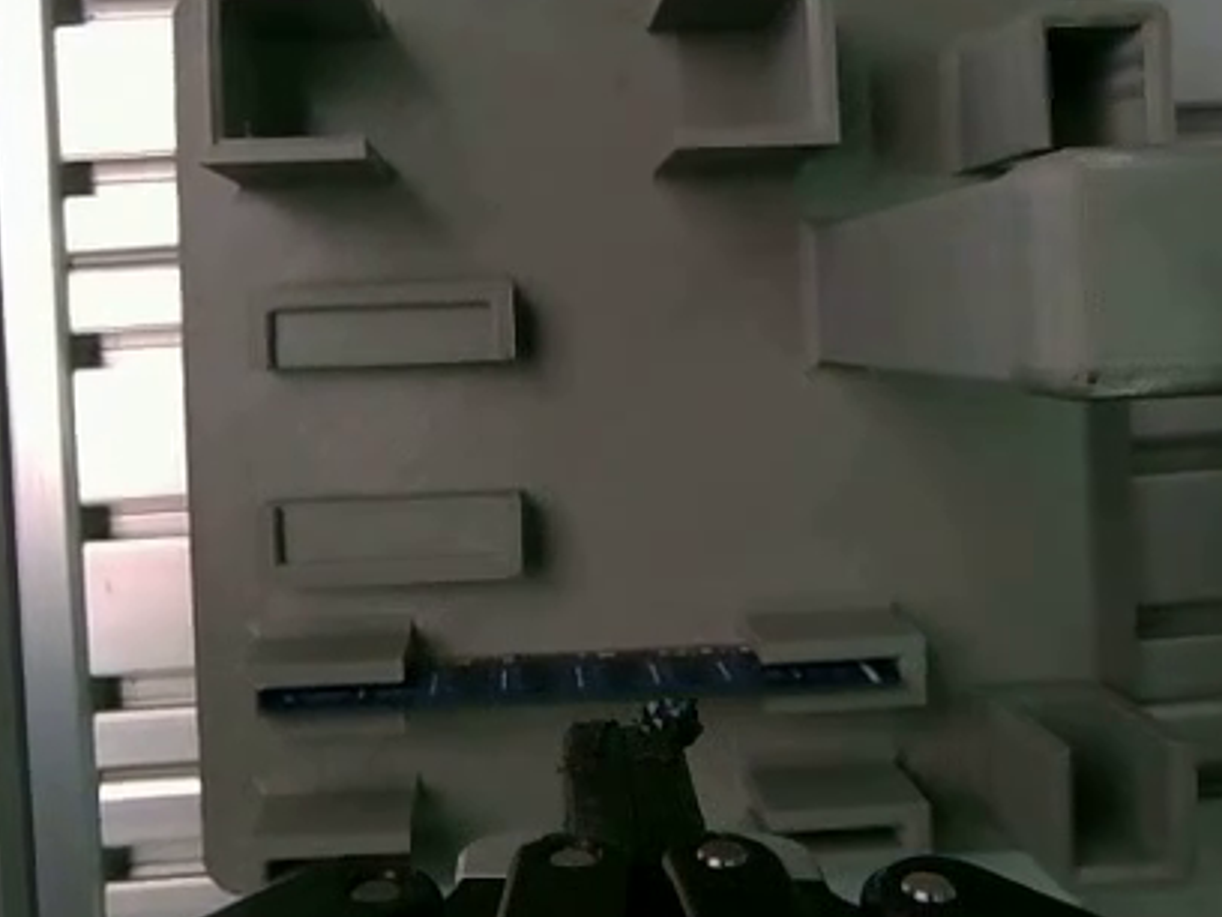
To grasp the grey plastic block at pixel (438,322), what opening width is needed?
Looks like 0.018 metres.

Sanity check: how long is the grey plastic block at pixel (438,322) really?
Estimated 0.055 metres.

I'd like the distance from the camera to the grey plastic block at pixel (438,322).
Around 0.260 metres.

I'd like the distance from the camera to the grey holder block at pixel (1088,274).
Its depth is about 0.135 metres.

